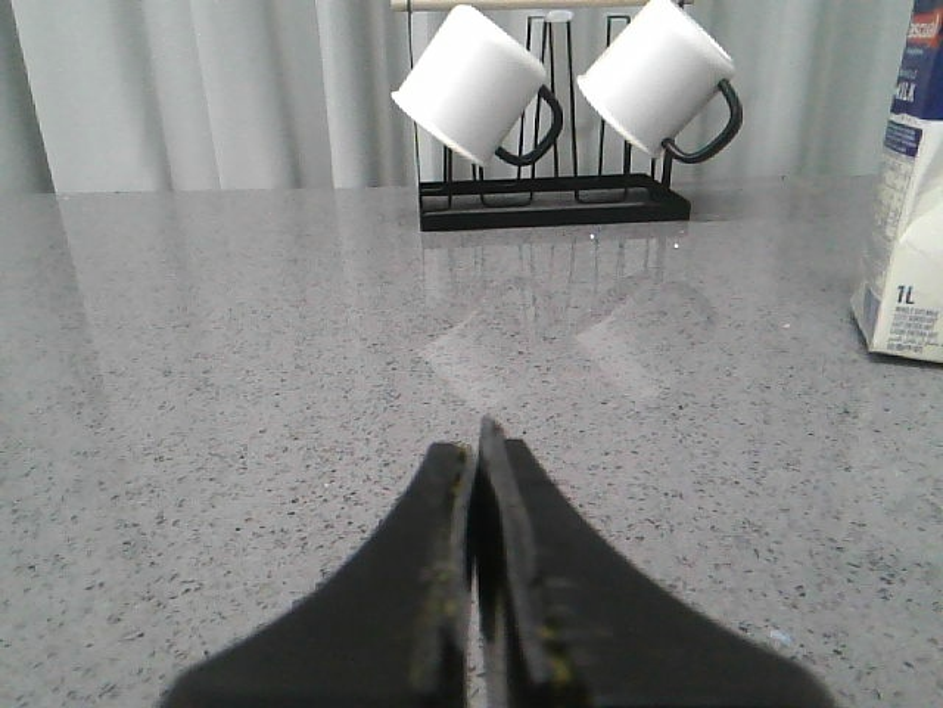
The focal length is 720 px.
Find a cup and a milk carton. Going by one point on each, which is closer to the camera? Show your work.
Cup: pixel (473, 81), depth: about 51.7 cm
Milk carton: pixel (899, 298), depth: about 33.8 cm
Compare the depths: 33.8 < 51.7
Closer: milk carton
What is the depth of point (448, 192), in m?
0.698
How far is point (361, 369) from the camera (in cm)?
36.1
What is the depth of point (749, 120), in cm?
75.9
